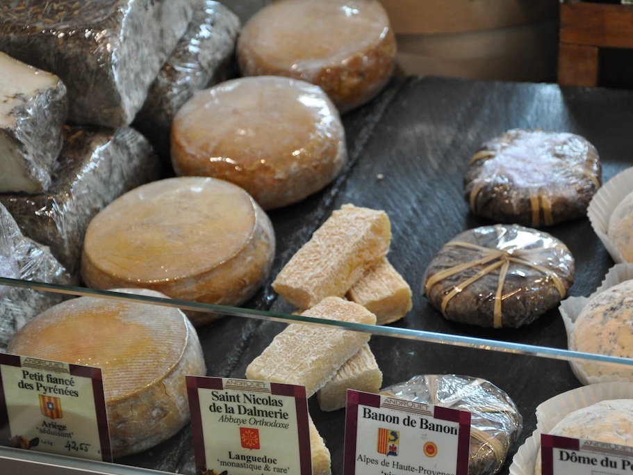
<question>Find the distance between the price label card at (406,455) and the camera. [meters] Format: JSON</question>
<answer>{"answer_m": 0.600}</answer>
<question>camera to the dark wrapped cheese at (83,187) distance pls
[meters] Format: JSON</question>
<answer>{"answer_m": 0.857}</answer>
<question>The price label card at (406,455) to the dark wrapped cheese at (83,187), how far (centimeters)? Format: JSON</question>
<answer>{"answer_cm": 36.4}</answer>
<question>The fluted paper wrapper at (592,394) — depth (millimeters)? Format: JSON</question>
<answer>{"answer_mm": 649}</answer>
